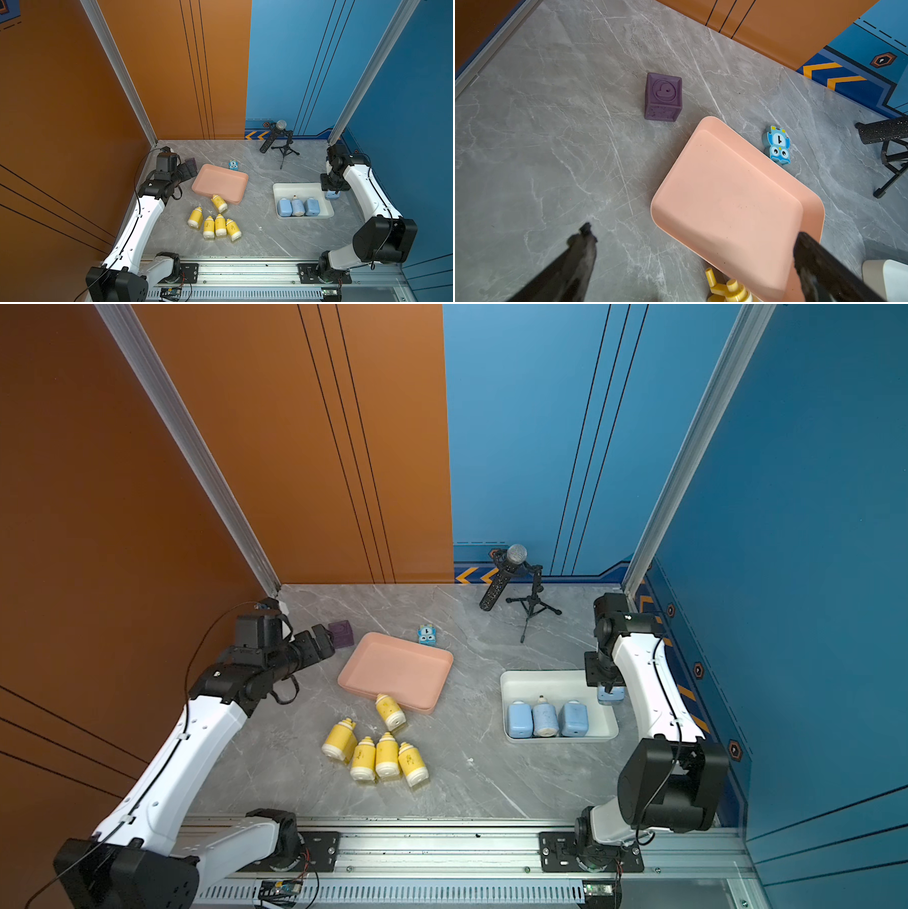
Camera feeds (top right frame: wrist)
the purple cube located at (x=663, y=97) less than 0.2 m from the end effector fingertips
no
